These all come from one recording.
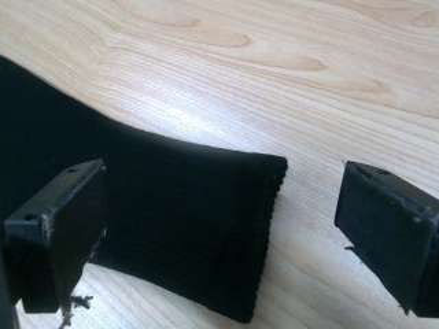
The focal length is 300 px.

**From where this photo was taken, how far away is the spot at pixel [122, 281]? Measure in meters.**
0.144

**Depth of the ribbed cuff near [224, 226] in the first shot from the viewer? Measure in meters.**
0.137

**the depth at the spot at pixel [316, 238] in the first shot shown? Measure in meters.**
0.148

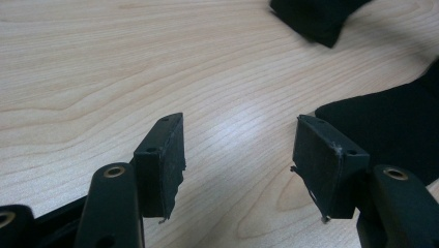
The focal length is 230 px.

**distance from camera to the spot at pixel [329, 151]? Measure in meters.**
0.077

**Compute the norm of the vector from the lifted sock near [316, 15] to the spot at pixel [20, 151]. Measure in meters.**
0.262

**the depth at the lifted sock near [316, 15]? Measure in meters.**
0.225

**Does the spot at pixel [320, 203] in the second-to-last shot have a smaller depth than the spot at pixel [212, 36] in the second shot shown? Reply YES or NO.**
YES

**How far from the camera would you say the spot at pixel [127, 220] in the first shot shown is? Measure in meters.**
0.148

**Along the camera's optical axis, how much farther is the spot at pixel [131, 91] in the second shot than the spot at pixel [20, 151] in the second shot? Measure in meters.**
0.037

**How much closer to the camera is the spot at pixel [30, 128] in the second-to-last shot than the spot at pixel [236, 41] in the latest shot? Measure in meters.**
0.037

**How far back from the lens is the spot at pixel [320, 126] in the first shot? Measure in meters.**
0.171

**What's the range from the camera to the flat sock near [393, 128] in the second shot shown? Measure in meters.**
0.175

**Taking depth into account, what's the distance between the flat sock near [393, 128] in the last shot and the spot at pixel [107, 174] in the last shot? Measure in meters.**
0.202

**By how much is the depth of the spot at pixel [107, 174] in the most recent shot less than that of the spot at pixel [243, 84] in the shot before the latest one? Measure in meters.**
0.118

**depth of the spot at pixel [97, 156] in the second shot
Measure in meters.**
0.127

